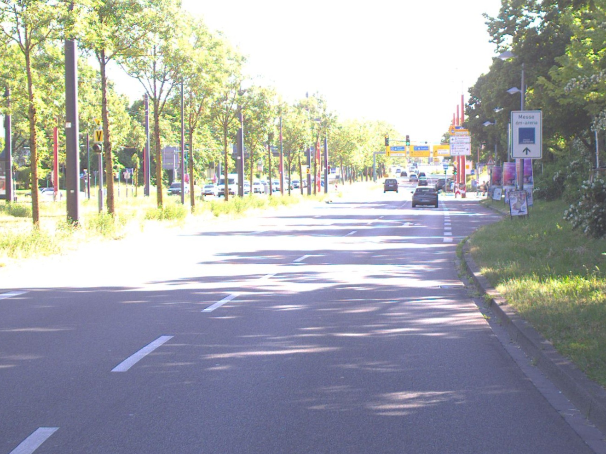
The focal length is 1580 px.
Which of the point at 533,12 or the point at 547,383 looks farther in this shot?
the point at 533,12

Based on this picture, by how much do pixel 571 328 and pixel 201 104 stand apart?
48244mm

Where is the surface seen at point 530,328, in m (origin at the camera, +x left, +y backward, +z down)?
(-2.22, -15.40, 0.98)

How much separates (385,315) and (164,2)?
2562cm

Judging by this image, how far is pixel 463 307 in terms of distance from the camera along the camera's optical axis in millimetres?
19661

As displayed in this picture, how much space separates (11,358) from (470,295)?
29.7ft

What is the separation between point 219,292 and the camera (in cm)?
2212

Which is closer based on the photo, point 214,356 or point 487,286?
point 214,356

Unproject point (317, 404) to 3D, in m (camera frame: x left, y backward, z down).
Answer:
(-0.10, -11.16, 1.25)

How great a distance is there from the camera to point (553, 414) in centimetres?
1057

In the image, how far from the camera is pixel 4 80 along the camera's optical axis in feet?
237

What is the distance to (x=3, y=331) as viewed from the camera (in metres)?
16.3

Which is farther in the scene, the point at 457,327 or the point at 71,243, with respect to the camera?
the point at 71,243

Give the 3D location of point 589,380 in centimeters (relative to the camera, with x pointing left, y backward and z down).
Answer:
(-205, -1131, 109)

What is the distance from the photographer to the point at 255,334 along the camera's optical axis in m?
16.2

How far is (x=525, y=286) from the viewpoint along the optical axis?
2017 cm

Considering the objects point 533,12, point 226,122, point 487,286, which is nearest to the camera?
point 487,286

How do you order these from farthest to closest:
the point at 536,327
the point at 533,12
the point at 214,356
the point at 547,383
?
the point at 533,12 > the point at 536,327 > the point at 214,356 > the point at 547,383

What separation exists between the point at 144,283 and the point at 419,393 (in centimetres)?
1273

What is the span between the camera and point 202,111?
61790mm

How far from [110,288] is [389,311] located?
5.47m

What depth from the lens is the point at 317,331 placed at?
1661 cm

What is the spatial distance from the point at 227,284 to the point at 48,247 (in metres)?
6.15
